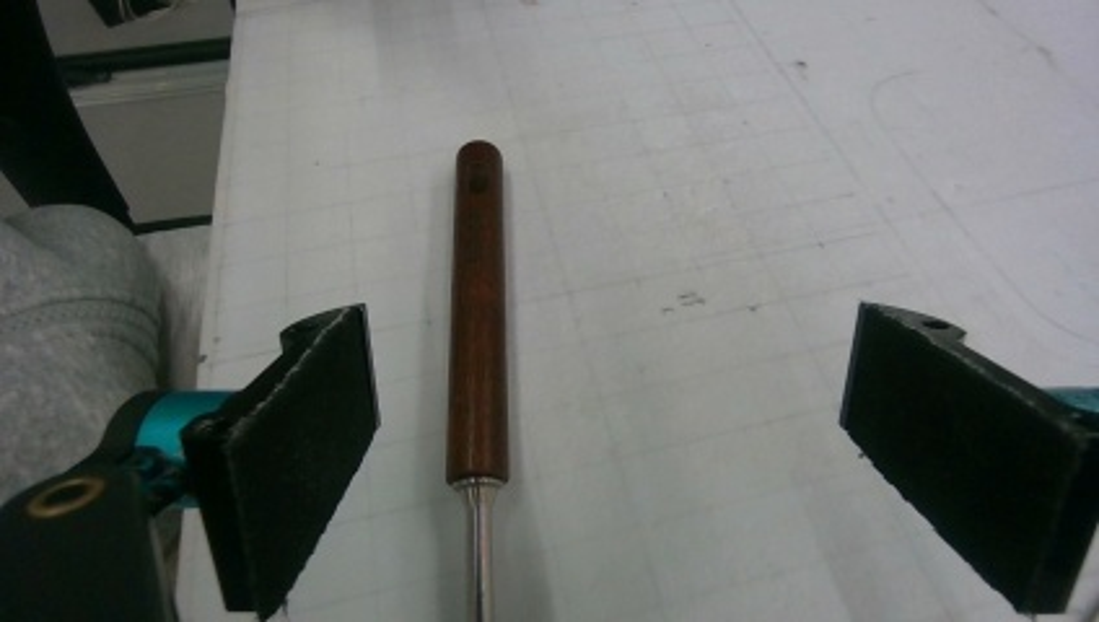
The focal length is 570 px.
If you slide a sheet of paper down over the printed photo from its top edge, which of the thin metal shaft at 478,488 or the wooden handle at 478,351 gets hidden first?
The wooden handle
Calling sorted(objects, key=lambda o: o.y) on pixel coordinates with y pointing down, which is first, the thin metal shaft at 478,488 or the wooden handle at 478,351?
The wooden handle
